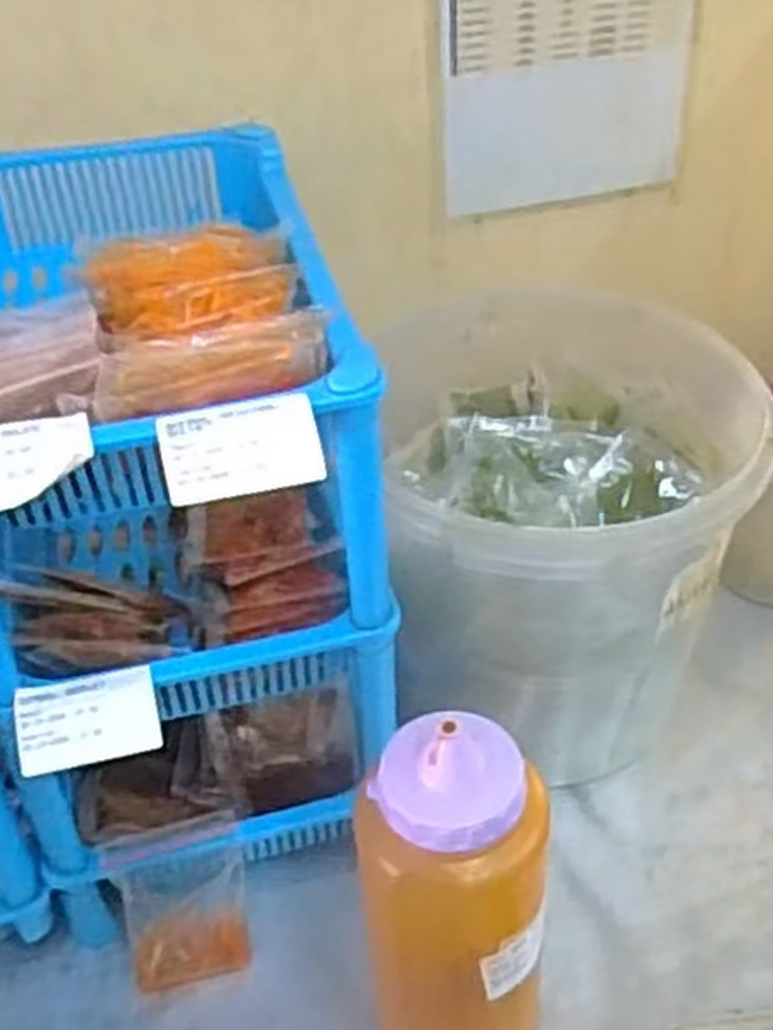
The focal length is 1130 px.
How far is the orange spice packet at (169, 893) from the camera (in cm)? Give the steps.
Endpoints: (166, 829), (205, 981)
True size ≈ 8.6 cm
Size in the image = √((205 − 166)² + (981 − 829)²) = 157 px
Depth = focal length × true size ÷ size in the image = 1130 × 8.6 ÷ 157 = 61.9 cm
